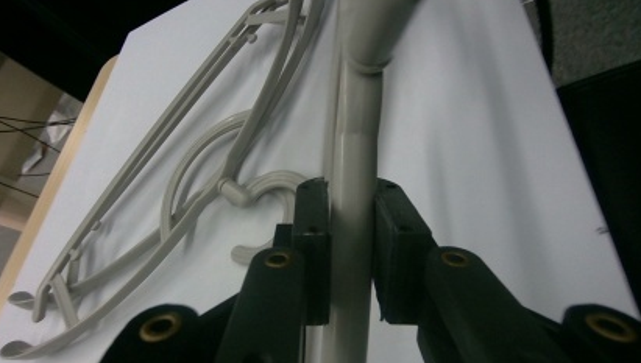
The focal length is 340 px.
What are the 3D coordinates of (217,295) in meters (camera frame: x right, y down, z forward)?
(-0.070, 0.077, 0.227)

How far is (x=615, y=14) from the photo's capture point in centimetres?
90.5

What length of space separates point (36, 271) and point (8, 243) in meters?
1.924

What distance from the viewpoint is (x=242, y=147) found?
0.865 feet

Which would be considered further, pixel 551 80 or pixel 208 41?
pixel 208 41

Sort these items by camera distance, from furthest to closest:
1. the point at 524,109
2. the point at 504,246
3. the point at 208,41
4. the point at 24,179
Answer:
the point at 24,179 → the point at 208,41 → the point at 524,109 → the point at 504,246

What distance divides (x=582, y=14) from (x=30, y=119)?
77.34 inches

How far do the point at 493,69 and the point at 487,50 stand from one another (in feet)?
0.057

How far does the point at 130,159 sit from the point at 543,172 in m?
0.310

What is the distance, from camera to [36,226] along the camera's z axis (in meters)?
0.421

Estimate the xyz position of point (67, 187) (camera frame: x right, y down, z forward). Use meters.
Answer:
(-0.300, 0.007, 0.396)

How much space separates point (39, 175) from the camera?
1780 millimetres

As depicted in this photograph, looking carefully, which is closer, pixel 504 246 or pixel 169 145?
pixel 504 246

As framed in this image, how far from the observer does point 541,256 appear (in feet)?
0.510

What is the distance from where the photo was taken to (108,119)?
428mm

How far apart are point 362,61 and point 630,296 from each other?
0.482 feet

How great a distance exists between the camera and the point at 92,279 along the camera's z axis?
0.278m

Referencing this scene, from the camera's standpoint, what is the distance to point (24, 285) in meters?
0.344

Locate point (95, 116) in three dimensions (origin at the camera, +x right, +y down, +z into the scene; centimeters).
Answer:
(-30.2, -8.8, 45.0)

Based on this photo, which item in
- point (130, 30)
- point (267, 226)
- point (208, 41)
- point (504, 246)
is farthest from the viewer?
point (130, 30)

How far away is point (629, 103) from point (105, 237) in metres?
0.416

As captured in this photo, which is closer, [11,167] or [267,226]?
[267,226]

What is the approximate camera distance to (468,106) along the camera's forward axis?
20.8 cm
